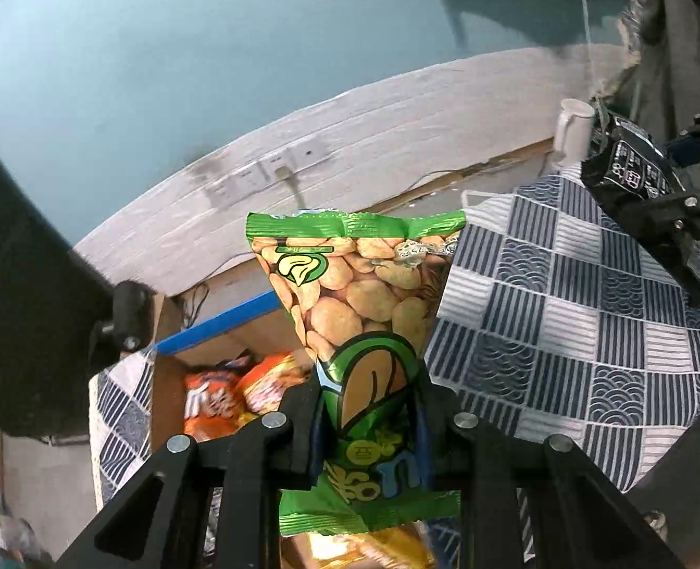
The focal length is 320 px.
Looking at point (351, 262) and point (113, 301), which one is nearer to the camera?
point (351, 262)

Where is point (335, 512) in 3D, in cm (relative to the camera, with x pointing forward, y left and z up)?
(8.9, 0.6, -7.8)

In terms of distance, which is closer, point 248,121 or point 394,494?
point 394,494

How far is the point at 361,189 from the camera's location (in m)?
0.92

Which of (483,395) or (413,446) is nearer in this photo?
(413,446)

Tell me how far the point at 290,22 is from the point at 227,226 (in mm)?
582

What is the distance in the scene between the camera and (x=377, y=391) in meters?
0.08

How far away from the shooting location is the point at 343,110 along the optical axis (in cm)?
71.7

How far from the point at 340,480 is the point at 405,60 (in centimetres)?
84.0

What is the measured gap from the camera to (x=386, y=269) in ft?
0.33

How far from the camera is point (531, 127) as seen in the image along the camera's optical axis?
878mm

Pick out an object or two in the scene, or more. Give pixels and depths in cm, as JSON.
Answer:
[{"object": "orange packets", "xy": [232, 392], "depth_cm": 29.3}, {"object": "green foil bean-snack bag", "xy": [356, 322], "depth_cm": 8.9}]

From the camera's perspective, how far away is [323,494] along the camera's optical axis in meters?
0.09

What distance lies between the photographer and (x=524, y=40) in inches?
24.43

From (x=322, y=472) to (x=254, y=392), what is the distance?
0.681 ft

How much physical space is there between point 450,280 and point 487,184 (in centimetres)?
73.6

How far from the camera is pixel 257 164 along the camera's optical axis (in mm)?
763

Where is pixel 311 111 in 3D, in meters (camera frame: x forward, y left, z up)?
(0.697, 0.099, 0.421)
